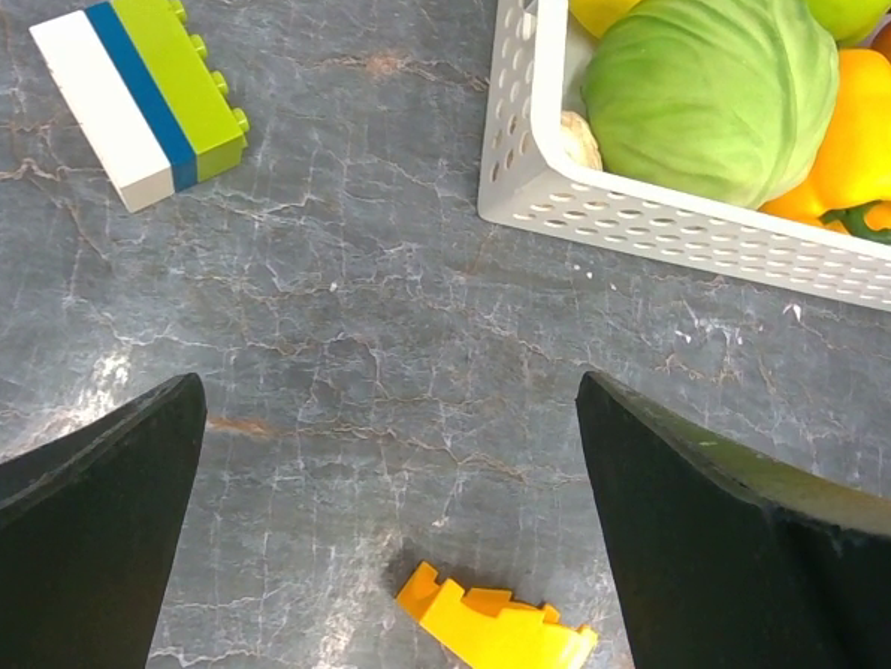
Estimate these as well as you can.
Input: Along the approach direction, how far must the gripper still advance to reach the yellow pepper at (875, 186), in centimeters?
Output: About 12.9 cm
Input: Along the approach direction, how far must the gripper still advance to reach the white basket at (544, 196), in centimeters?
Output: About 10.6 cm
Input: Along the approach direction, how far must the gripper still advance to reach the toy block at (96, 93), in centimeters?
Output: About 11.9 cm
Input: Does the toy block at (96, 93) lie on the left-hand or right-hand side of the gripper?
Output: Left
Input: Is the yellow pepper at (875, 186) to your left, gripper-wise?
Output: No
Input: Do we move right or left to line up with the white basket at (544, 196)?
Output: Right
